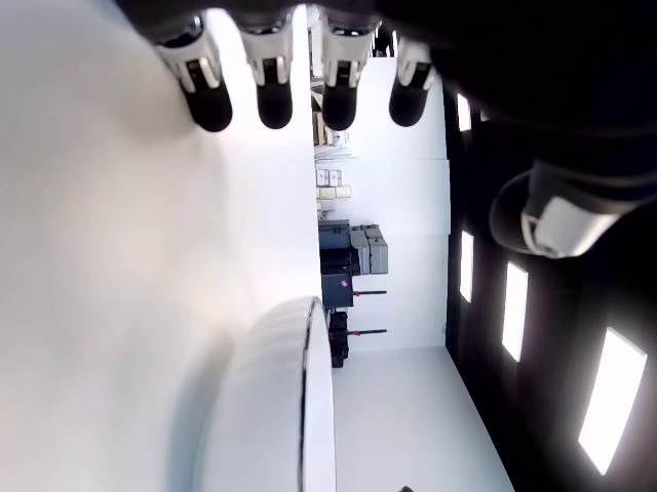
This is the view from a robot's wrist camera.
Is the spot at pixel (398,217) nearer to the point the photo was taken from than the spot at pixel (81,82)?
Answer: no
Pick the nearer of the spot at pixel (291,177) and the spot at pixel (107,238).
Answer: the spot at pixel (107,238)
Could you estimate how far the spot at pixel (586,445) is from the camera? A rough figure will do.
Answer: around 1.9 m
Give me the range from the camera to the spot at pixel (547,321). A rough figure will do.
Answer: around 2.6 m
